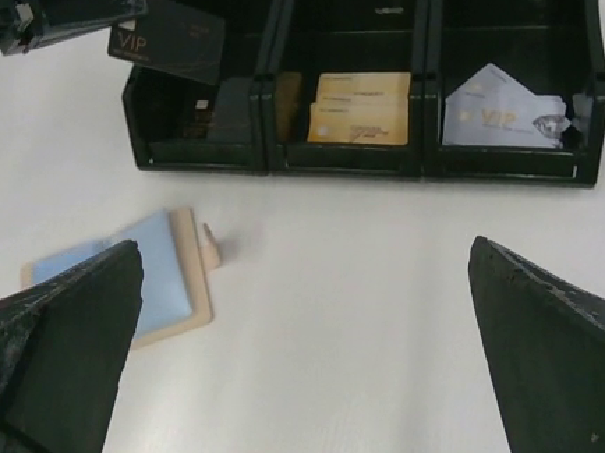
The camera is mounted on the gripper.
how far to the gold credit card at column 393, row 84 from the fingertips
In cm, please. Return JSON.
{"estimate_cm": 35.1}
